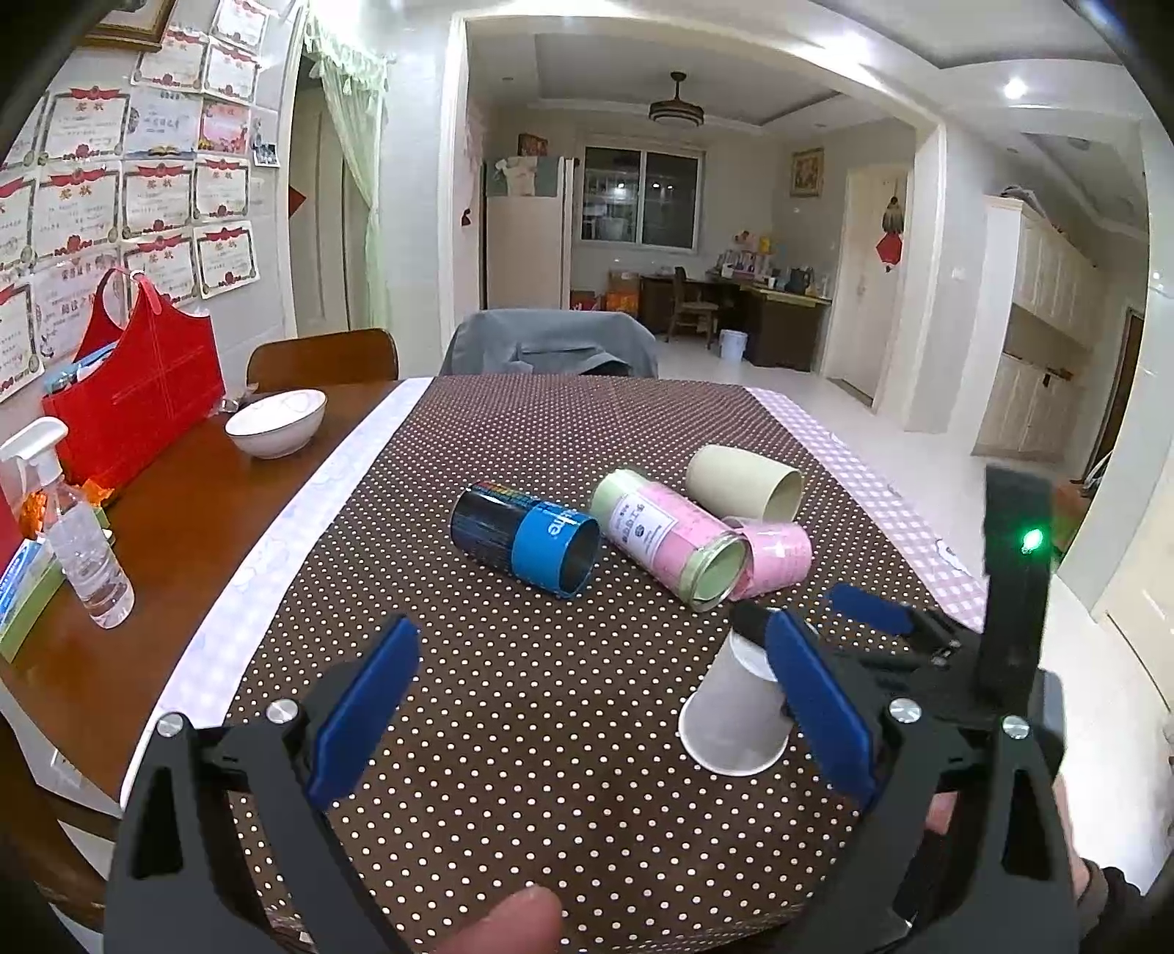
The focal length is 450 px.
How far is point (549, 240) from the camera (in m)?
3.377
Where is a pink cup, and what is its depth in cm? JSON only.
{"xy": [780, 548], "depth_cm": 32.7}
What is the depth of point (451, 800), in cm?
19.9
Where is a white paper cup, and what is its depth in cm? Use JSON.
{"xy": [731, 723], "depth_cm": 20.9}
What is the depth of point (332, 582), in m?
0.340
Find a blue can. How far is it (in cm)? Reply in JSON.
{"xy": [532, 538], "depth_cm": 32.4}
